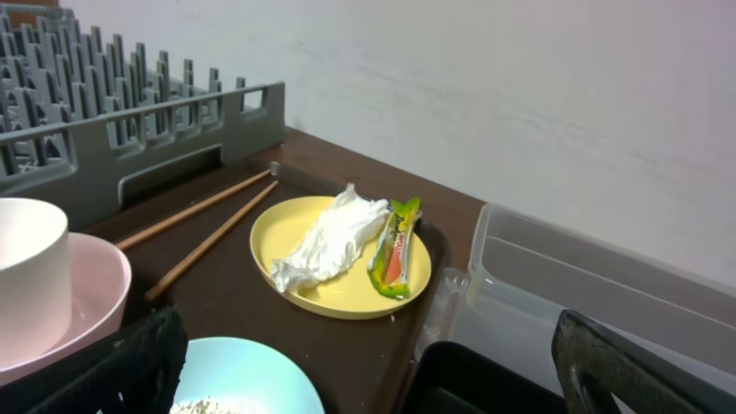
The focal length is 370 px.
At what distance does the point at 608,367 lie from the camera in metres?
0.07

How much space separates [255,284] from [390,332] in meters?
0.13

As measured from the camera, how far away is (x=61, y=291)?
0.22 meters

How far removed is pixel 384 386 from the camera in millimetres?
275

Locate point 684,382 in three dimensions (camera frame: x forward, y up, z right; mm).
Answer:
(62, -30, 53)

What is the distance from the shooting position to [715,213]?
49.8 cm

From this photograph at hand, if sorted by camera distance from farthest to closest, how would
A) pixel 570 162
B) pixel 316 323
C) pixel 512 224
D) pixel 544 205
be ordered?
pixel 544 205
pixel 570 162
pixel 512 224
pixel 316 323

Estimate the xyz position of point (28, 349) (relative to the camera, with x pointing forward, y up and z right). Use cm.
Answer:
(20.8, -8.1, -18.9)

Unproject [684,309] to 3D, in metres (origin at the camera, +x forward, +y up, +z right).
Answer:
(0.341, -0.097, 0.295)

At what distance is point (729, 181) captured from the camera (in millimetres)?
480

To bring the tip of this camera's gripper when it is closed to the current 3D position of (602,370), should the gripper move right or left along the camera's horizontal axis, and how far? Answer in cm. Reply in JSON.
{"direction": "right", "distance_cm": 4.7}

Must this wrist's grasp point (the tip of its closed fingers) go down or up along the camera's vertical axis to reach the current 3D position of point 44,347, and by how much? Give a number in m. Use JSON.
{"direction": "down", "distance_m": 0.050}

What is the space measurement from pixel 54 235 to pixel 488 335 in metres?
0.29

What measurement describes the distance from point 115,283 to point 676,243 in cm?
67.7

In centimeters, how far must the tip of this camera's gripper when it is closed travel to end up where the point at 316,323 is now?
23.0

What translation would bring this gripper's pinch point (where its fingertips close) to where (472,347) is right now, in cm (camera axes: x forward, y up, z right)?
(19.7, -7.7, 8.5)

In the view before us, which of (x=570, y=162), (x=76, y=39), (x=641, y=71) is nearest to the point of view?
(x=641, y=71)

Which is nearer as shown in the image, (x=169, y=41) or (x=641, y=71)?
(x=641, y=71)

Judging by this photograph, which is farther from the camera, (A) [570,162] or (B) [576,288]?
(A) [570,162]

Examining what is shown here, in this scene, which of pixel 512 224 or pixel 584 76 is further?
pixel 584 76

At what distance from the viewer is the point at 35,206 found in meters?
0.23

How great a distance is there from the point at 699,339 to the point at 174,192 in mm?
556

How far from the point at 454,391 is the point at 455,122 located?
0.41 meters

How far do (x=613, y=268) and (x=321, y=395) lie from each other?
290 millimetres

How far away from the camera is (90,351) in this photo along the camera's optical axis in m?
0.07

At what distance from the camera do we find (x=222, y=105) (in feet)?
1.57

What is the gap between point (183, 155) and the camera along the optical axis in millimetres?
443
